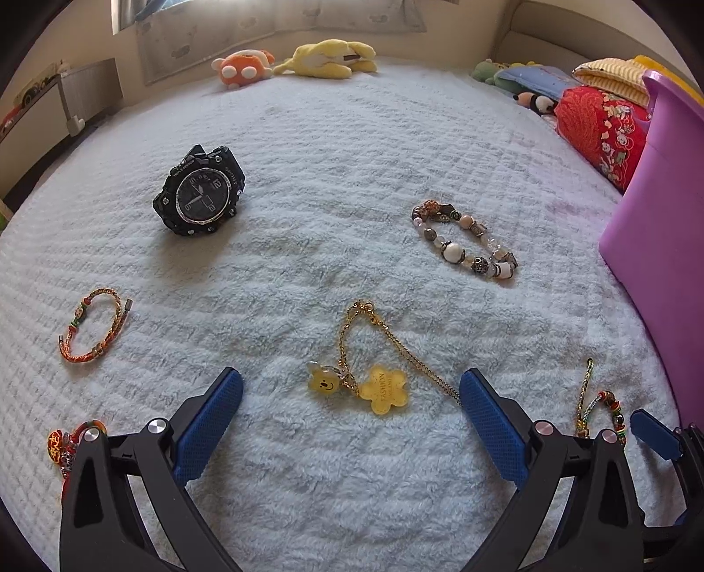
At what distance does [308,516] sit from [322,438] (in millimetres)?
33

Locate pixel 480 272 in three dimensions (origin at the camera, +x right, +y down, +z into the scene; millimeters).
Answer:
(75, -13, 146)

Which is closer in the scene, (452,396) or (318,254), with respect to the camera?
(452,396)

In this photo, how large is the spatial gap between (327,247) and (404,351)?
71mm

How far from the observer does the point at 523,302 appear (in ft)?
0.438

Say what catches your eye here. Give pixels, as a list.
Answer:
- red knotted bracelet (73, 440)
- gold charm chain (384, 391)

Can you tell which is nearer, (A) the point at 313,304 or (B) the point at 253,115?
(A) the point at 313,304

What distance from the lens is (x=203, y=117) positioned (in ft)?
1.014

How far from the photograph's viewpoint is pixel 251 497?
0.248 feet

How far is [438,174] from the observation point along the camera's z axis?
20.9 centimetres

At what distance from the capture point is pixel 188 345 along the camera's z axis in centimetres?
11.1

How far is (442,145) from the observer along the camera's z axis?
25.1 cm

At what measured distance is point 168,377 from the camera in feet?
0.330

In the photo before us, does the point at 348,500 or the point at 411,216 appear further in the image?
the point at 411,216

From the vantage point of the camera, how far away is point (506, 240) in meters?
0.166

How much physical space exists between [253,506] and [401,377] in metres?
0.081

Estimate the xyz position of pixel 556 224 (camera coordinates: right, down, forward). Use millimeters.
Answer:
(184, -63, 187)

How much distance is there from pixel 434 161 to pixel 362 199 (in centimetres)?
10.2
